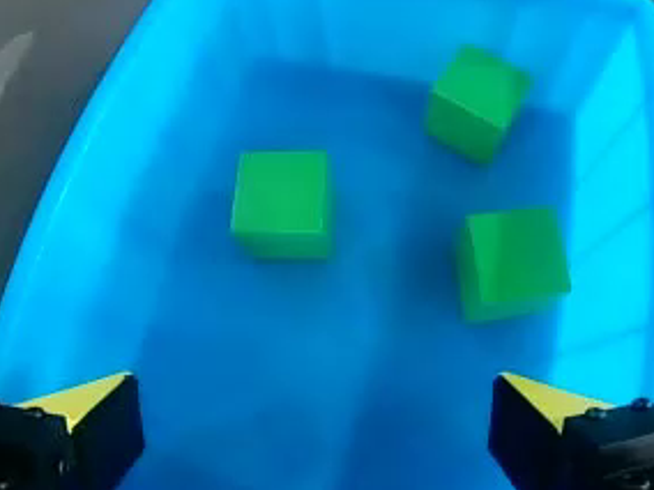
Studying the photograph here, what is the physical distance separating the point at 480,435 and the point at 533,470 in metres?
0.07

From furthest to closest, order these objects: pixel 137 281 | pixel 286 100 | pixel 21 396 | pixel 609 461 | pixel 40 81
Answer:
1. pixel 40 81
2. pixel 286 100
3. pixel 137 281
4. pixel 21 396
5. pixel 609 461

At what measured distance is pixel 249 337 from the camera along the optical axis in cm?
17.2

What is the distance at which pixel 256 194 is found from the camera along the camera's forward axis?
0.505 feet

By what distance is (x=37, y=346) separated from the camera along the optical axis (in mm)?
124

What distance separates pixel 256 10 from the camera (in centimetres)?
18.0

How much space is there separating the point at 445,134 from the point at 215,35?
0.324 ft

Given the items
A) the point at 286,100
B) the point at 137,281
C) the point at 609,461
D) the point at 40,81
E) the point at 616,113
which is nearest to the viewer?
the point at 609,461

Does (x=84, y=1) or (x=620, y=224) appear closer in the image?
(x=620, y=224)

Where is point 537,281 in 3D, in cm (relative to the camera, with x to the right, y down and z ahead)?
(6.2, 1.2, 13.5)

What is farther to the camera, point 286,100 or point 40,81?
point 40,81

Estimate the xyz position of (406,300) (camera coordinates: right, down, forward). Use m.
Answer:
(0.028, 0.020, 0.170)

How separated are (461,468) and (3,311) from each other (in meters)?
0.15

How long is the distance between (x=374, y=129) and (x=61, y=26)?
21.3 cm

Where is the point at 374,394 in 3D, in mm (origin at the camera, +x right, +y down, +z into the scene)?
(16, 51, 161)

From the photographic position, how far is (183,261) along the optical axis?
0.18 metres

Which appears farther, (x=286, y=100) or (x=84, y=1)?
(x=84, y=1)

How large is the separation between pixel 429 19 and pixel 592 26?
0.06 metres

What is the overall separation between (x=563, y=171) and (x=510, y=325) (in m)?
0.07

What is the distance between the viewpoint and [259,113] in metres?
0.20

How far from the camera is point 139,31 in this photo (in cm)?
14.4

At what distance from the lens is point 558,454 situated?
0.07 metres

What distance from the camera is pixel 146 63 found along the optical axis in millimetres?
145
